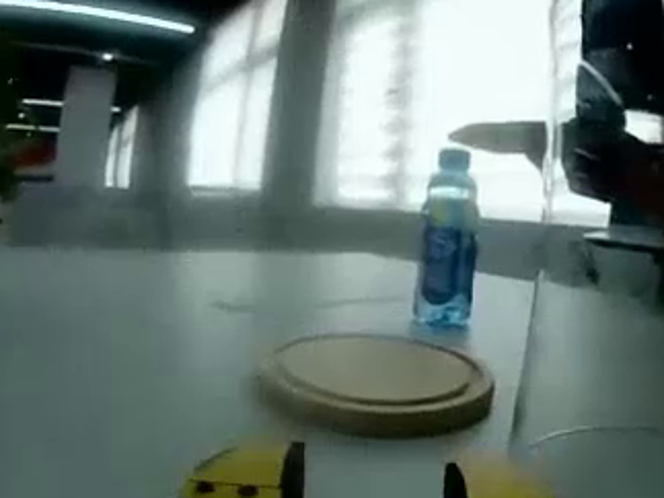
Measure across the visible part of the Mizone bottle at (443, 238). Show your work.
Actual size ≈ 6.8 cm
Edges: (423, 236), (478, 242)
Size in the image = sqrt((478 - 423)^2 + (242 - 236)^2) = 55 px
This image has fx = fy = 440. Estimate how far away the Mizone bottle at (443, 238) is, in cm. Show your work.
Distance = focal length * actual size / size in the image = 440 * 6.8 / 55 = 54.4 cm
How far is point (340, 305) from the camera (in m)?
0.65
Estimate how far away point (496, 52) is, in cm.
158.8
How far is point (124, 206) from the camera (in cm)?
99.4
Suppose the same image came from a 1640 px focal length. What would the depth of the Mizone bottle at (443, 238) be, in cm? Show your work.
Distance = focal length * actual size / size in the image = 1640 * 6.8 / 55 = 202.8 cm
